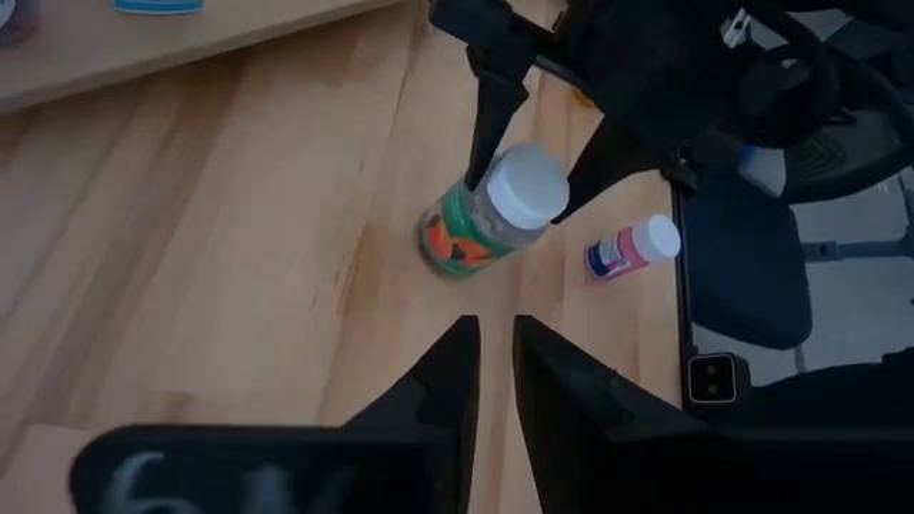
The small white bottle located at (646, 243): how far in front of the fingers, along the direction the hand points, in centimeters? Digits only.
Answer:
26
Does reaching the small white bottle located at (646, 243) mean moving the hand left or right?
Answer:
right
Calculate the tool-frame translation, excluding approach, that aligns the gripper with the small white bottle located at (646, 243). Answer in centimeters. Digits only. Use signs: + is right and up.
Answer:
(14, -6)
